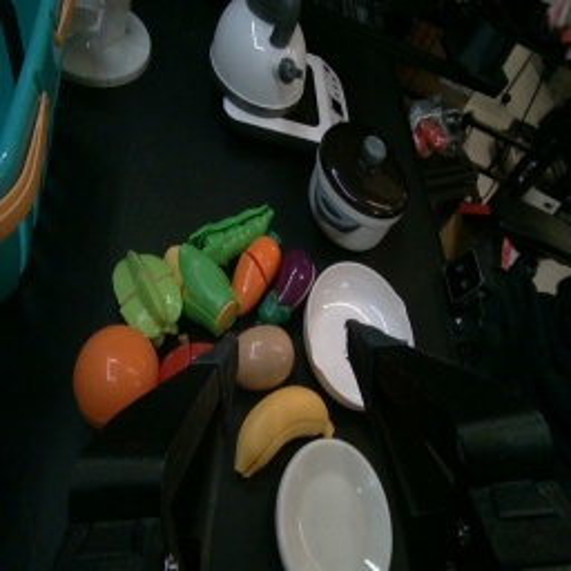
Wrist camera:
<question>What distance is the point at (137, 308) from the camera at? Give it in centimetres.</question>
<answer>28.7</answer>
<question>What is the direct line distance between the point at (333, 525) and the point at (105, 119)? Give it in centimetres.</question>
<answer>40.0</answer>
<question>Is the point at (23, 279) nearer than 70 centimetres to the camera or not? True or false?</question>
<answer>True</answer>
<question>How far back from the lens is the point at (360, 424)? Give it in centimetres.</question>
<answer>34.5</answer>
